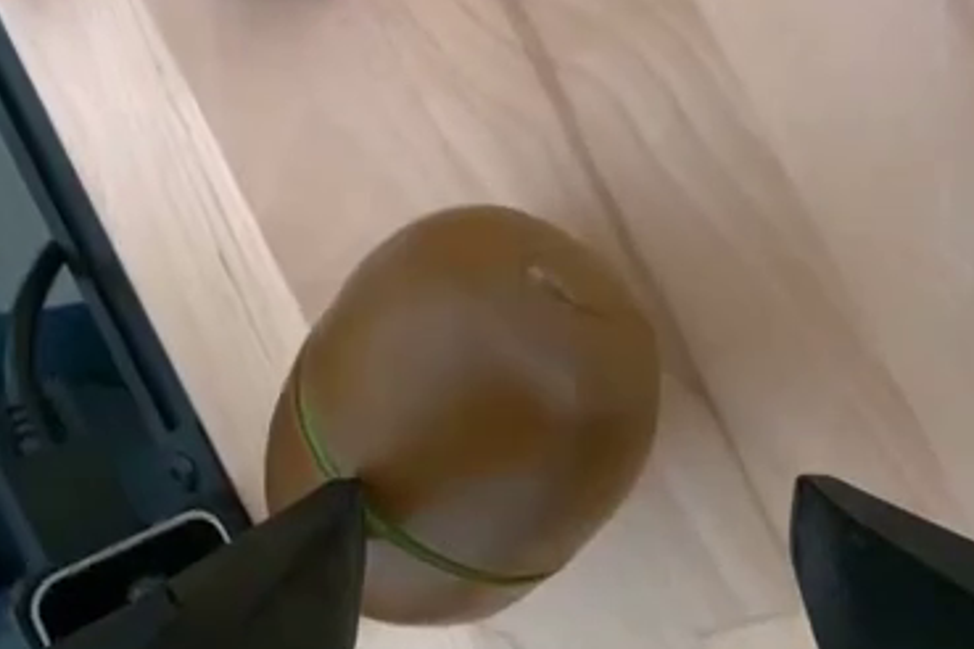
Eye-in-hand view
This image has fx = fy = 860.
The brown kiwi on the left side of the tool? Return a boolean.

True

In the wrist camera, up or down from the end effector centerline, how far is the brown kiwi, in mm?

Up: 13 millimetres

